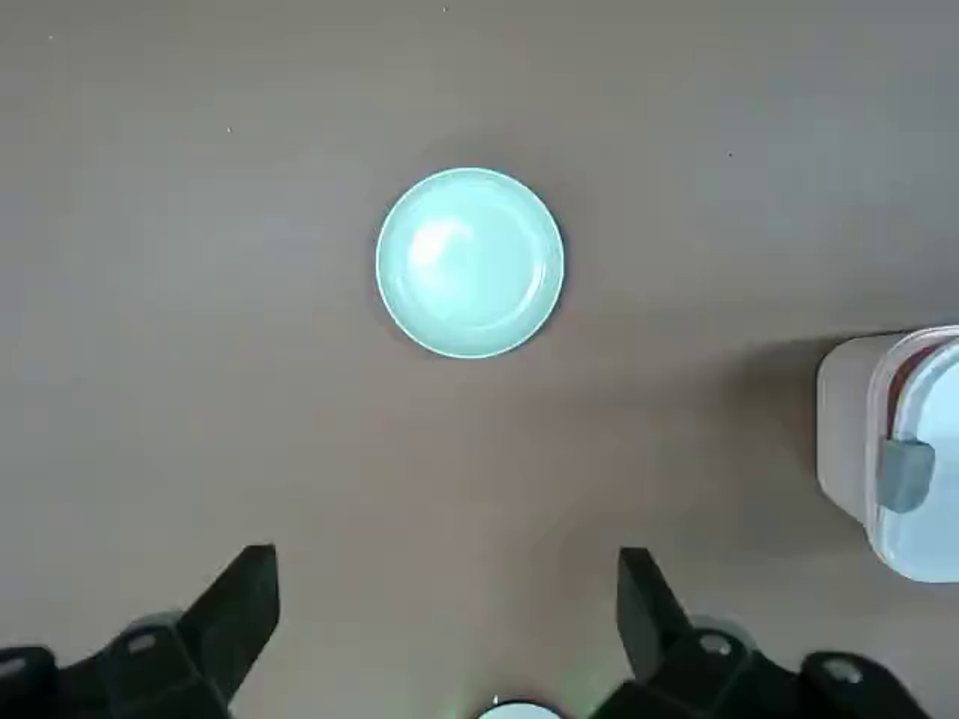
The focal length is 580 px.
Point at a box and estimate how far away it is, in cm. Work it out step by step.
Position in the image: (854, 451)
Opposite edges: (887, 334), (887, 566)
Size in pixels = 566 - 334 = 232 px
Actual size ~ 22.4 cm
Depth = focal length * actual size / size in pixels = 580 * 22.4 / 232 = 56.0 cm
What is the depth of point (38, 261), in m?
0.643
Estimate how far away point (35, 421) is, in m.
0.675
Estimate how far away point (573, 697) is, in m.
0.731
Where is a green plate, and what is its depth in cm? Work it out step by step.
Position in the image: (469, 261)
Opposite edges: (470, 168), (470, 358)
Size in pixels = 358 - 168 = 190 px
Actual size ~ 20.0 cm
Depth = focal length * actual size / size in pixels = 580 * 20.0 / 190 = 61.1 cm
